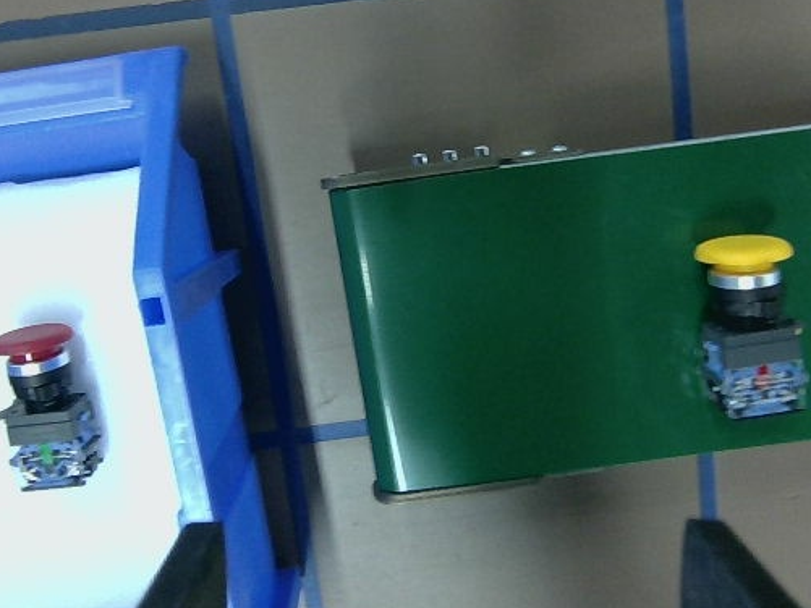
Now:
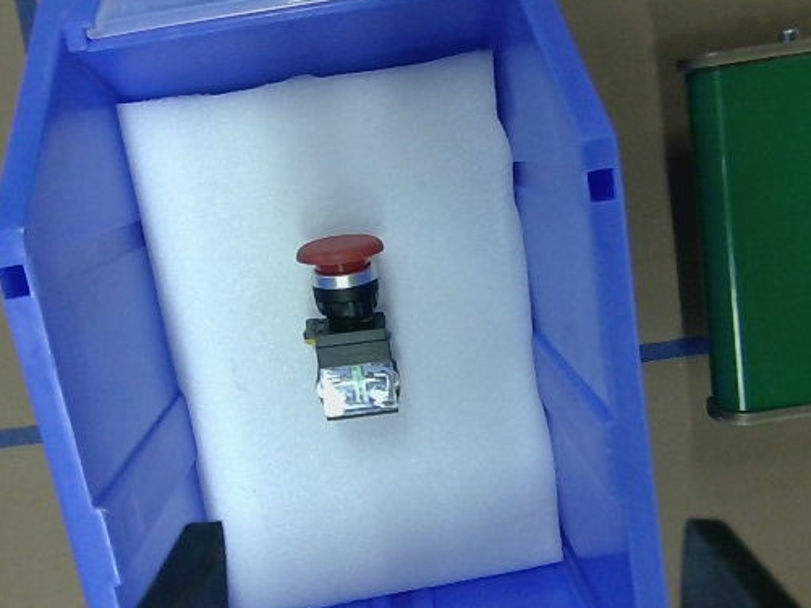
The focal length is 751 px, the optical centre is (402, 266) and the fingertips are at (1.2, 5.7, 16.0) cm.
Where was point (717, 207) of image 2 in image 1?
[362, 310]
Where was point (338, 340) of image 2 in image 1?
[26, 420]
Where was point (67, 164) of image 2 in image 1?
out of view
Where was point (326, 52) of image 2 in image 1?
[8, 168]
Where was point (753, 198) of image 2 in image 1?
[392, 302]
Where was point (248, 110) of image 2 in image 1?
out of view
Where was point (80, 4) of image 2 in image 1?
out of view
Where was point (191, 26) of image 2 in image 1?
out of view
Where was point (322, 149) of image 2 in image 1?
[24, 247]
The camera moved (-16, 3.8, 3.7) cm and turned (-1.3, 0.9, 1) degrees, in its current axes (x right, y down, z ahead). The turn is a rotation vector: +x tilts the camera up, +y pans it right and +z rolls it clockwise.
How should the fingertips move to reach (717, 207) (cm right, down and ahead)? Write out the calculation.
Match in image 1: (362, 310)
Lens distortion: small
With the camera's turn undone = (362, 310) rotated by (1.3, -0.9, -1) degrees = (351, 294)
Shift in x = 351 - 717 = -366 px
Pixels from centre = 351 - 402 = -51 px
Depth = (focal length · move right - pixels from centre · move ahead) / shift = (751 · (-16) - (-51) · 3.7) / (-366) = (-12016 - (-188.7)) / (-366) = -11827.3 / (-366) = 32.3 cm
Right of the camera = (x - centre x) · depth / focal length = (717 - 402) · 32.3 / 751 = 13.5 cm
Down from the camera = (y - centre y) · depth / focal length = (207 - 266) · 32.3 / 751 = -2.5 cm
Offset = (right, down, depth) - fingertips = (13.5, -2.5, 32.3) - (1.2, 5.7, 16.0) = (12.3, -8.2, 16.3) cm
Is that point where the fingertips would close? no
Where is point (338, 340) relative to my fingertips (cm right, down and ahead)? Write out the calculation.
Match in image 1: (26, 420)
Lens distortion: small
With the camera's turn undone = (26, 420) rotated by (1.3, -0.9, -1) degrees = (15, 410)
Shift in x = 15 - 338 = -323 px
Pixels from centre = 15 - 402 = -387 px
Depth = (focal length · move right - pixels from centre · move ahead) / shift = (751 · (-16) - (-387) · 3.7) / (-323) = (-12016 - (-1431.9)) / (-323) = -10584.1 / (-323) = 32.8 cm
Right of the camera = (x - centre x) · depth / focal length = (338 - 402) · 32.8 / 751 = -2.8 cm
Down from the camera = (y - centre y) · depth / focal length = (340 - 266) · 32.8 / 751 = 3.2 cm
Offset = (right, down, depth) - fingertips = (-2.8, 3.2, 32.8) - (1.2, 5.7, 16.0) = (-4.0, -2.5, 16.8) cm
Is that point where the fingertips would close? no
